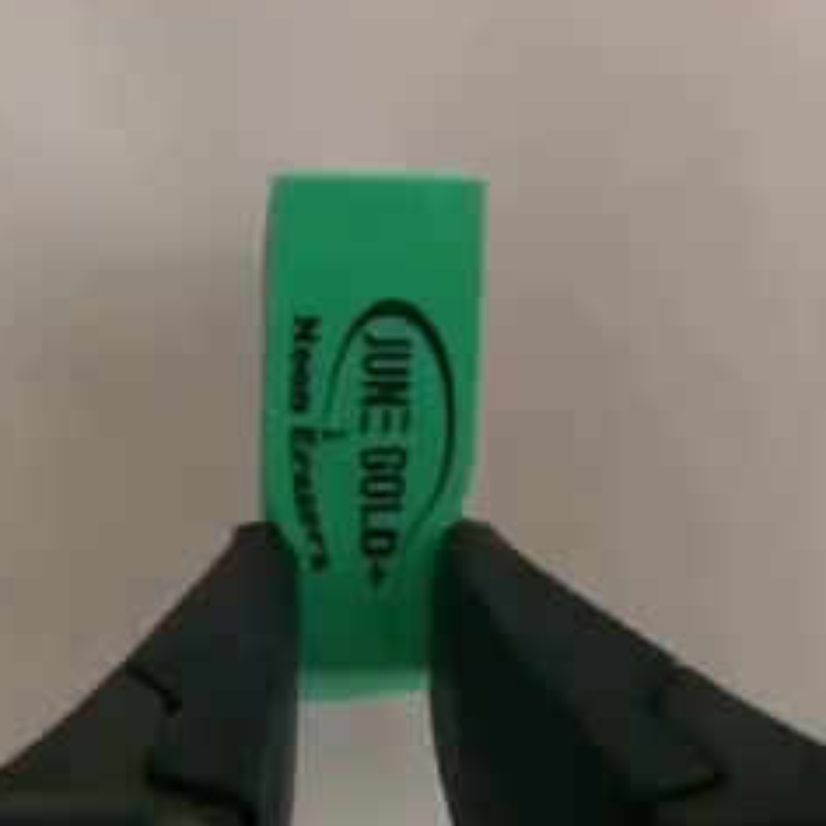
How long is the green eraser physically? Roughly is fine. It comes to about 45 millimetres.
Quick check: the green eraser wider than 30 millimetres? no
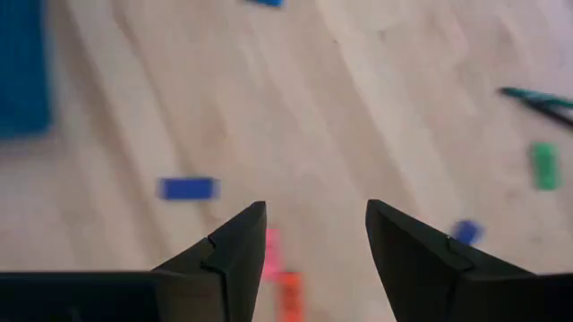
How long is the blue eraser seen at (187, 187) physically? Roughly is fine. It comes to about 58 millimetres.
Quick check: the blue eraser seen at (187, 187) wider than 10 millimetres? yes
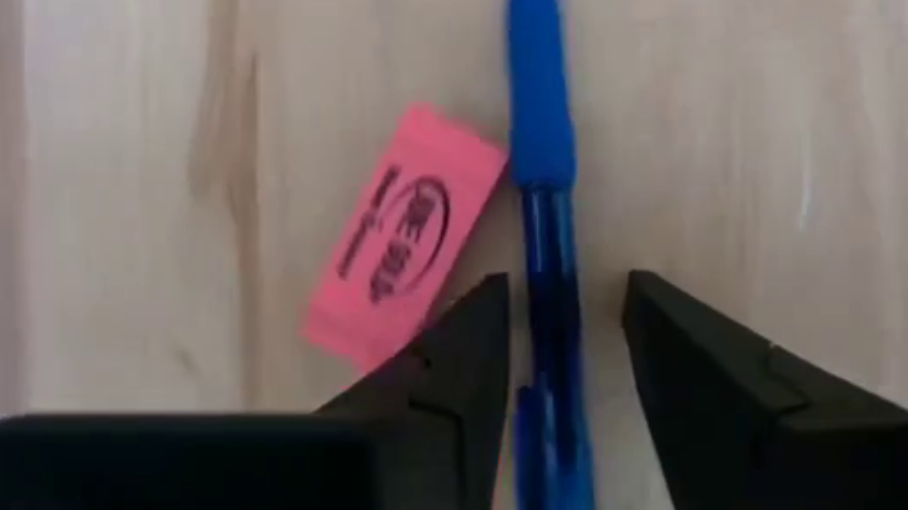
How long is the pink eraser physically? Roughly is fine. It comes to about 41 millimetres.
